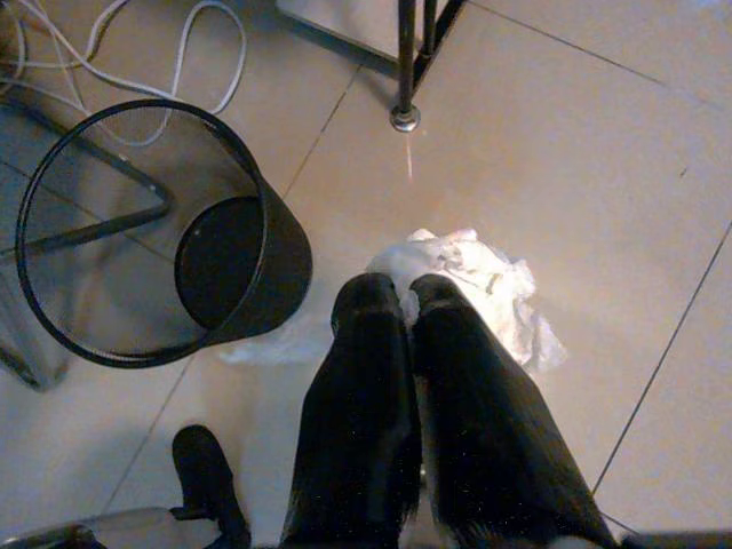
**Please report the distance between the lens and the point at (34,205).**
That's 47.4 centimeters.

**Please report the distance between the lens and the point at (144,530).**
That's 43.2 centimeters.

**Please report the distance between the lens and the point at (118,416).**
That's 69.0 centimeters.

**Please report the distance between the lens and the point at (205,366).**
That's 68.5 centimeters.

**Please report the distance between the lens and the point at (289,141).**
That's 72.1 centimeters.

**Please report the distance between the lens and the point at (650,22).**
That's 68.9 centimeters.

